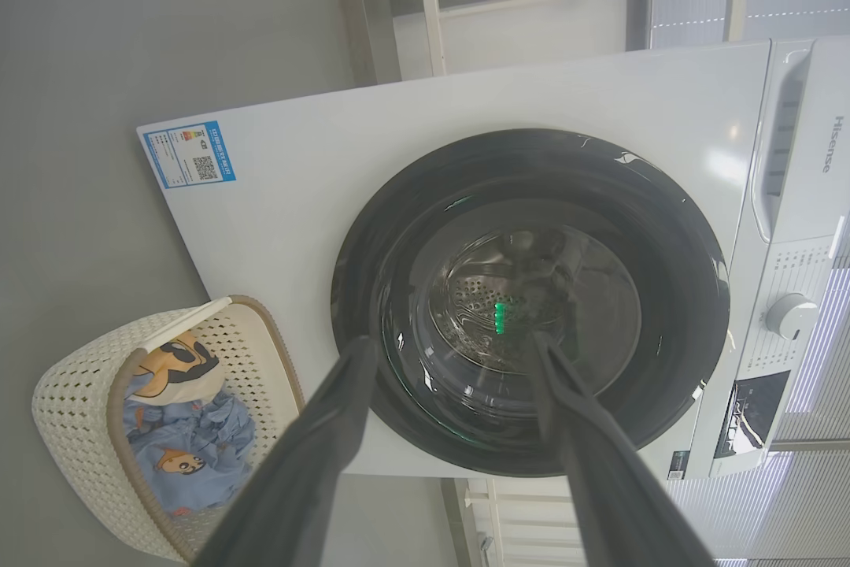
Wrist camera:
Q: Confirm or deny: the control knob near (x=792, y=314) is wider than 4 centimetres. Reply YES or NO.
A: YES.
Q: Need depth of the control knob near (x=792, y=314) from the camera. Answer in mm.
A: 456 millimetres.
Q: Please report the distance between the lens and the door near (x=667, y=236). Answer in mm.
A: 417 millimetres.
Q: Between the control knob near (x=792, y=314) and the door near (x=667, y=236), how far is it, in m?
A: 0.199 metres.
